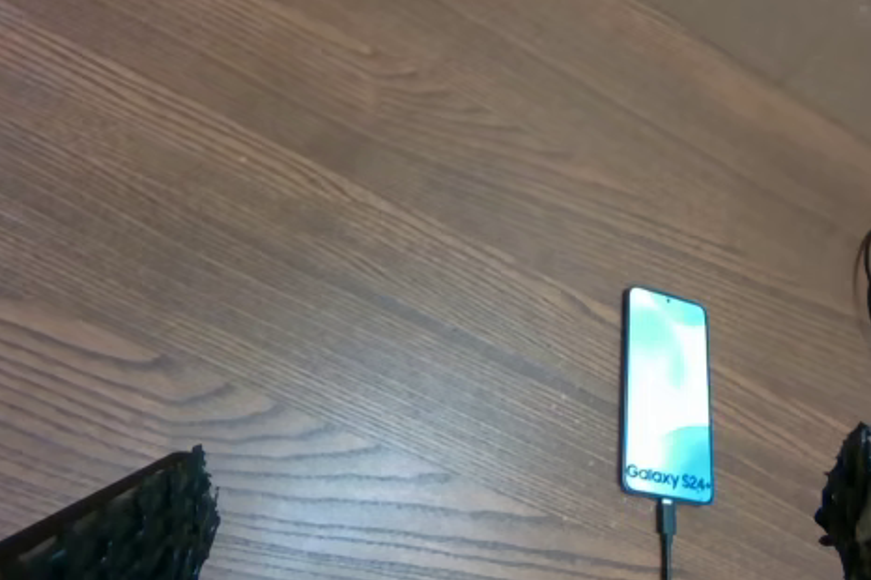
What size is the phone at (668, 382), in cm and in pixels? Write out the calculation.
Real size ≈ 15.3 cm
Edges: (667, 496), (670, 296)
Size in pixels = √((670 - 667)² + (496 - 296)²) = 200 px
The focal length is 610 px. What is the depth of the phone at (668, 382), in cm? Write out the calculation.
Depth = focal length · real size / size in pixels = 610 · 15.3 / 200 = 46.7 cm
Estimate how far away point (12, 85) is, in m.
0.366
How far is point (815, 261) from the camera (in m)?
0.593
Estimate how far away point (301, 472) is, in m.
0.346
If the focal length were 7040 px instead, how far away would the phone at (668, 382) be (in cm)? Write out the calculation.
Depth = focal length · real size / size in pixels = 7040 · 15.3 / 200 = 538.6 cm
